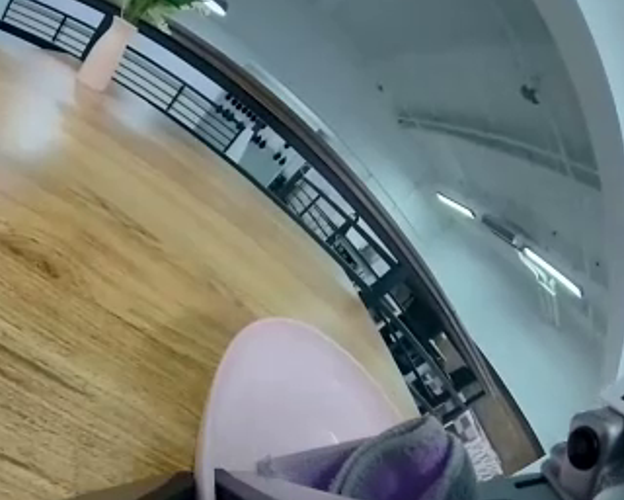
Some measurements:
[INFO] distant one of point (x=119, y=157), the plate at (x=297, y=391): Point (x=119, y=157).
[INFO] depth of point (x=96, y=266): 5.2 inches.
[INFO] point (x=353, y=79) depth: 209.3 inches.
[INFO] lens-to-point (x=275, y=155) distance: 231.9 inches.
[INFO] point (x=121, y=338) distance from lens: 4.4 inches.
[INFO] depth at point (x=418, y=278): 47.0 inches.
